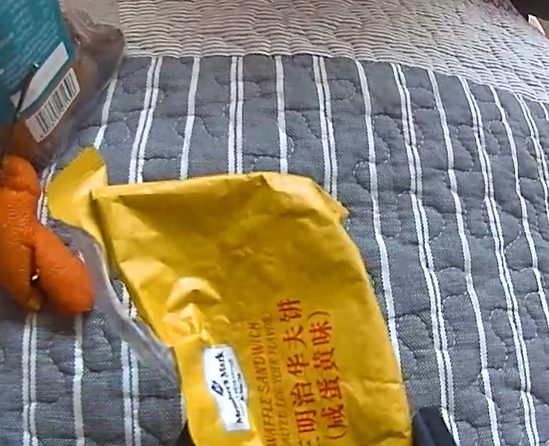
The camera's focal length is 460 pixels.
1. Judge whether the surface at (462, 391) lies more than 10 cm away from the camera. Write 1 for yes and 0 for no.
1
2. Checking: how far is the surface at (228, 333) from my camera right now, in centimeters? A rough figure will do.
Roughly 11 cm.
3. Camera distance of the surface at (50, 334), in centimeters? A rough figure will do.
Roughly 18 cm.
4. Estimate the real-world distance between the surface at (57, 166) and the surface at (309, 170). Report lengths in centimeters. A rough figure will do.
Roughly 13 cm.
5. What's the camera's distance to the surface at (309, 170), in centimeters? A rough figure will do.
Roughly 23 cm.
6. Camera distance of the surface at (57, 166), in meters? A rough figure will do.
Roughly 0.22 m.
